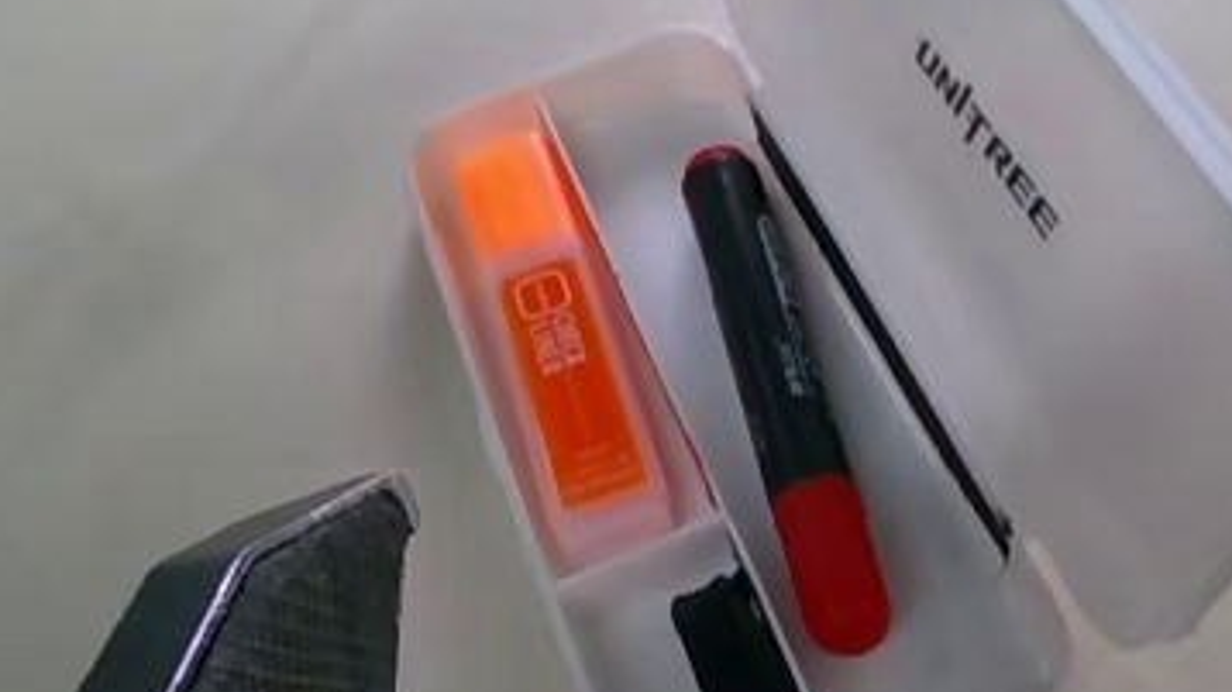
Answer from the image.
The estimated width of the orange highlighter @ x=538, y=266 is 2.6 centimetres.
